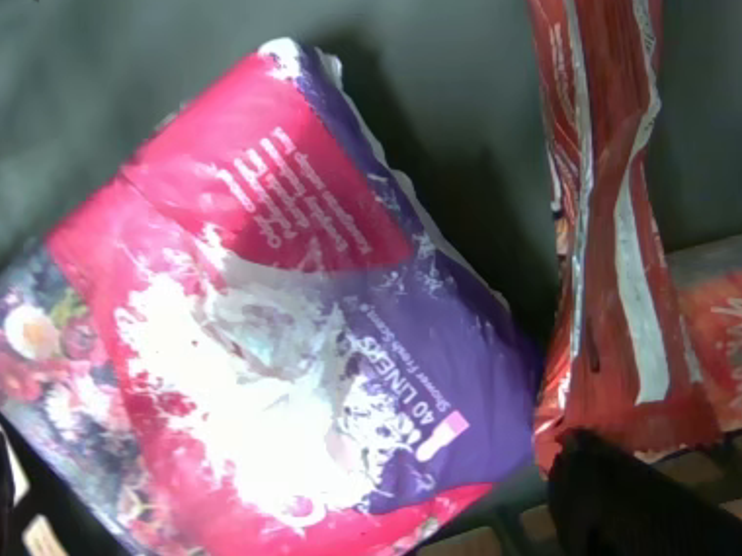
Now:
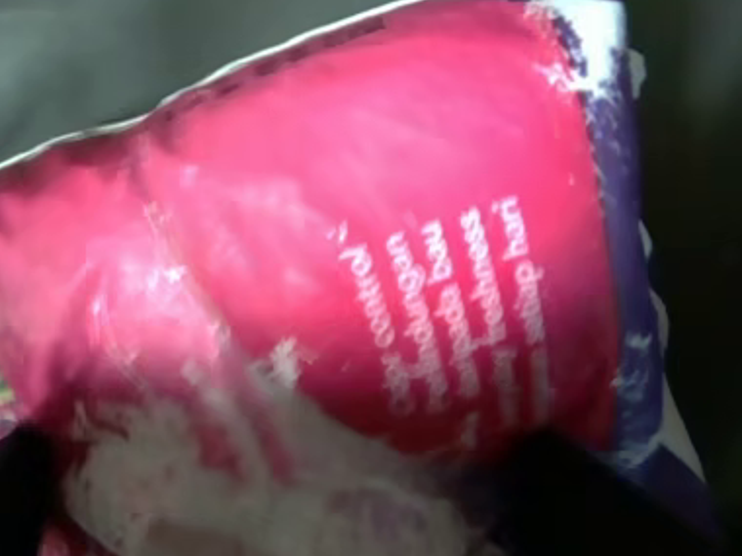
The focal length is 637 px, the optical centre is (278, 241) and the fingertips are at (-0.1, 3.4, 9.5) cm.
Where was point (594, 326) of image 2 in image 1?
[344, 171]
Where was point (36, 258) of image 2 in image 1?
[88, 232]
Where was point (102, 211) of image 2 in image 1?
[113, 198]
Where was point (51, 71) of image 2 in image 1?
[67, 173]
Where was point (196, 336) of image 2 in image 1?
[168, 238]
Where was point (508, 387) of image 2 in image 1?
[323, 217]
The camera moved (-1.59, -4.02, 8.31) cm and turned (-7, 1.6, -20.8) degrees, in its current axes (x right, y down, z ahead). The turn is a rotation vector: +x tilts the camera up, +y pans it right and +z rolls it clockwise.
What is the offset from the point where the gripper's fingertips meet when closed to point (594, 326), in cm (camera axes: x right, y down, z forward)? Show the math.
Match in image 1: (344, 171)
Lens distortion: small
Without the rotation = (344, 171) rotated by (7, -1.6, 20.8) degrees = (362, 118)
Shift in x = 362 − 594 = -232 px
Pixels from centre = 362 − 278 = 84 px
Depth = (focal length × move right − pixels from centre × move ahead) / shift = (637 × (-1.59) − 84 × 8.31) / (-232) = (-1012.83 − 698.04) / (-232) = -1710.87 / (-232) = 7.4 cm
Right of the camera = (x − centre x) × depth / focal length = (594 − 278) × 7.4 / 637 = 3.7 cm
Down from the camera = (y − centre y) × depth / focal length = (326 − 241) × 7.4 / 637 = 1.0 cm
From the fingertips = (right, down, depth) − fingertips = (3.7, 1.0, 7.4) − (-0.1, 3.4, 9.5) = (3.8, -2.4, -2.1) cm
Between the fingers? no
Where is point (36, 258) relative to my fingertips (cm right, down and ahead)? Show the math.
Match in image 1: (88, 232)
Lens distortion: small
Without the rotation = (88, 232) rotated by (7, -1.6, 20.8) degrees = (96, 83)
Shift in y = 83 − 258 = -175 px
Pixels from centre = 83 − 241 = -158 px
Depth = (focal length × move down − pixels from centre × move ahead) / shift = (637 × (-4.02) − (-158) × 8.31) / (-175) = (-2560.74 − (-1312.98)) / (-175) = -1247.76 / (-175) = 7.1 cm
Right of the camera = (x − centre x) × depth / focal length = (36 − 278) × 7.1 / 637 = -2.7 cm
Down from the camera = (y − centre y) × depth / focal length = (258 − 241) × 7.1 / 637 = 0.2 cm
From the fingertips = (right, down, depth) − fingertips = (-2.7, 0.2, 7.1) − (-0.1, 3.4, 9.5) = (-2.6, -3.2, -2.4) cm
Between the fingers? no
